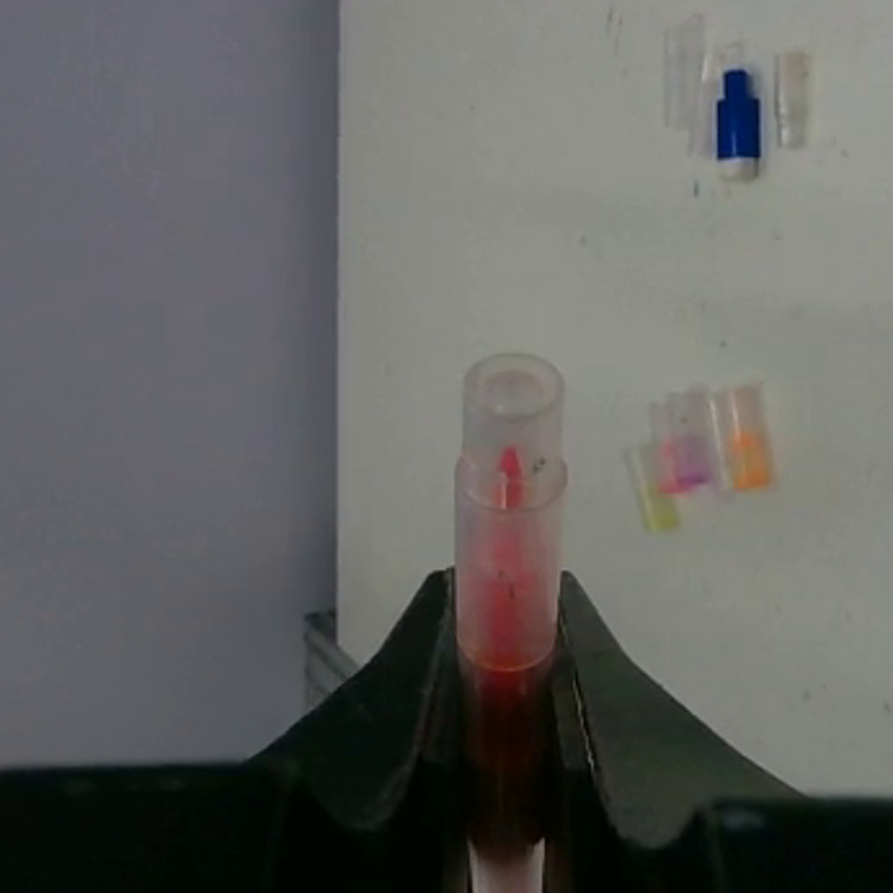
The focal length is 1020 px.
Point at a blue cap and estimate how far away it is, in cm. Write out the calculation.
Position in the image: (739, 107)
Edge pixels: (738, 68), (738, 158)
Size in pixels = 158 − 68 = 90 px
Actual size ≈ 3.4 cm
Distance = focal length × actual size / size in pixels = 1020 × 3.4 / 90 = 38.5 cm
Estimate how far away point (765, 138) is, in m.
0.38
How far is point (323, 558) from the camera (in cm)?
78.9
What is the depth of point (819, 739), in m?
0.38
